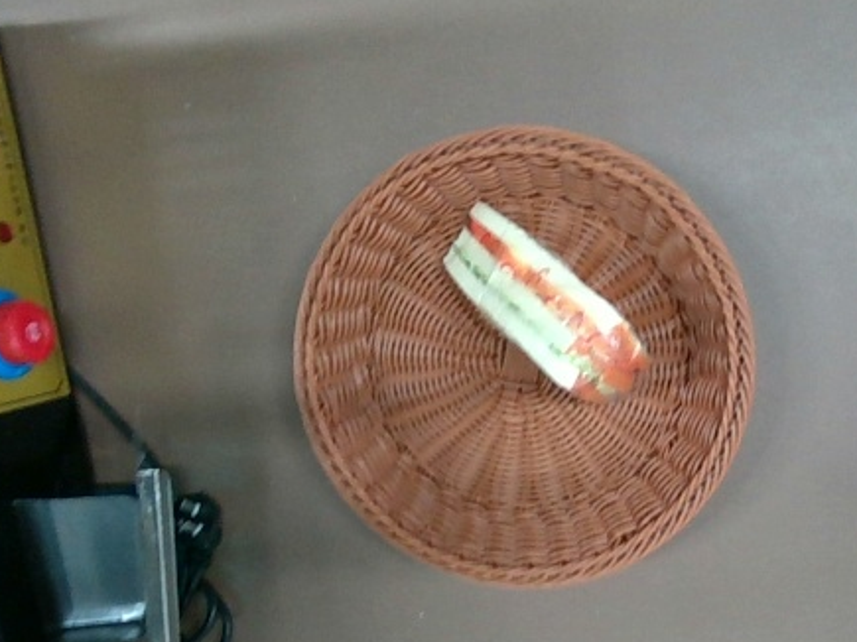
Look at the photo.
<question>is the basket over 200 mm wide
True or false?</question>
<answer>True.</answer>
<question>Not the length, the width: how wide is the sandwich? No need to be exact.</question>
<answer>51 mm.</answer>
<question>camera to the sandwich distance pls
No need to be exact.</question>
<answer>425 mm.</answer>
